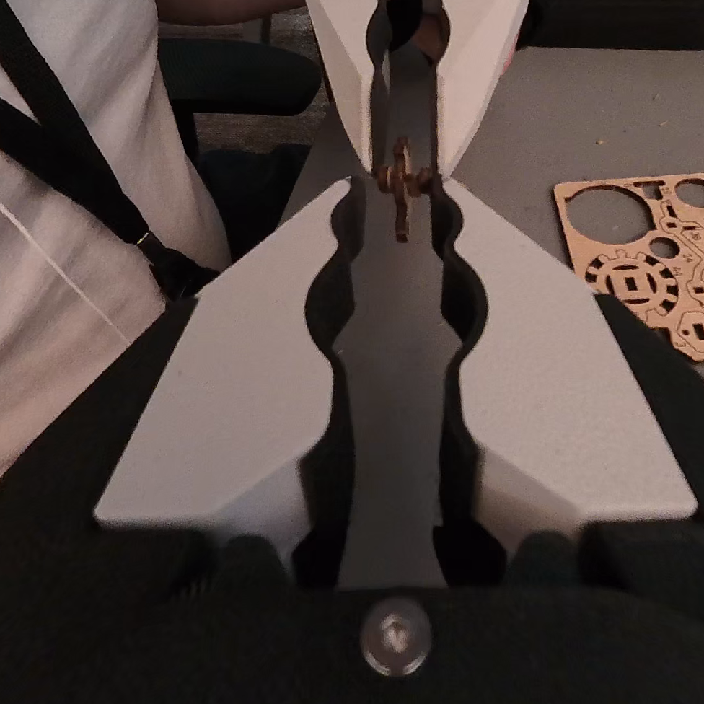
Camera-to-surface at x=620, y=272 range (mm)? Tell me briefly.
The depth of the surface at x=620, y=272 is 190 millimeters.
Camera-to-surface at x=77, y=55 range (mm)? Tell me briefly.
The depth of the surface at x=77, y=55 is 214 millimeters.
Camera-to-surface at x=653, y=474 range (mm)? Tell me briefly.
The depth of the surface at x=653, y=474 is 69 millimeters.
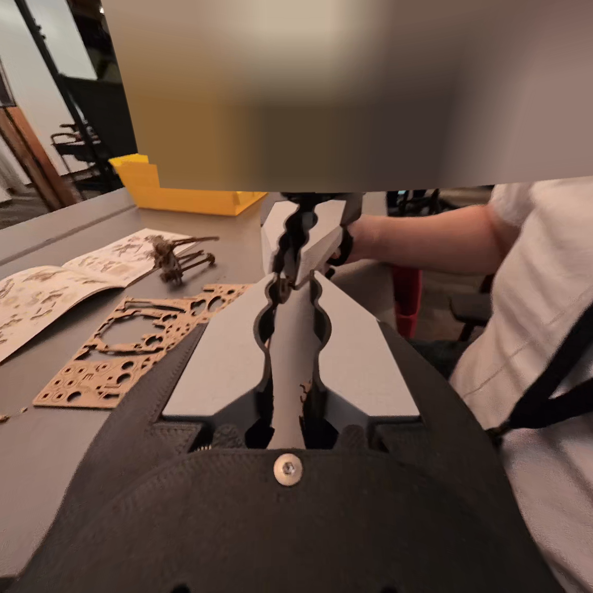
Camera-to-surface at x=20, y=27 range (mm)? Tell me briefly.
The depth of the surface at x=20, y=27 is 3354 millimeters.
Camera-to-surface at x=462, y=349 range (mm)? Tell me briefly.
The depth of the surface at x=462, y=349 is 374 millimeters.
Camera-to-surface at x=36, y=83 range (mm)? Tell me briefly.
The depth of the surface at x=36, y=83 is 3537 millimeters.
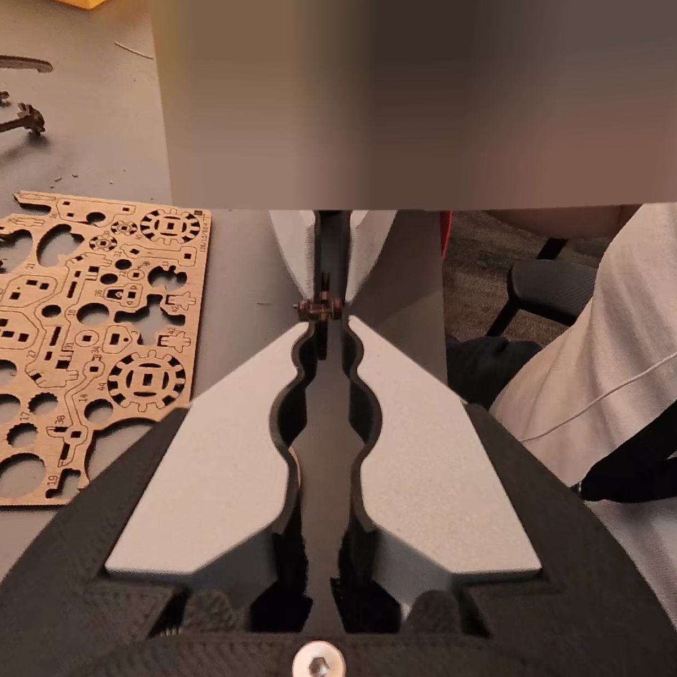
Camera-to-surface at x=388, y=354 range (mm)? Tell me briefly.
The depth of the surface at x=388, y=354 is 113 millimeters.
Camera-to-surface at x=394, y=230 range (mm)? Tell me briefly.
The depth of the surface at x=394, y=230 is 289 millimeters.
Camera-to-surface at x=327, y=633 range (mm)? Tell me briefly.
The depth of the surface at x=327, y=633 is 141 millimeters.
